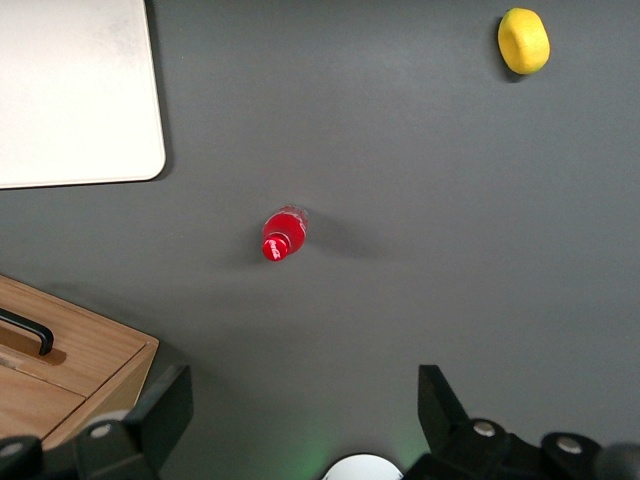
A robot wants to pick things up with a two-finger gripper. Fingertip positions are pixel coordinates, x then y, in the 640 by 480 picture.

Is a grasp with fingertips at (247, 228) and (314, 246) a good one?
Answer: Yes

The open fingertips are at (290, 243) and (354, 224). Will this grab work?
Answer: No

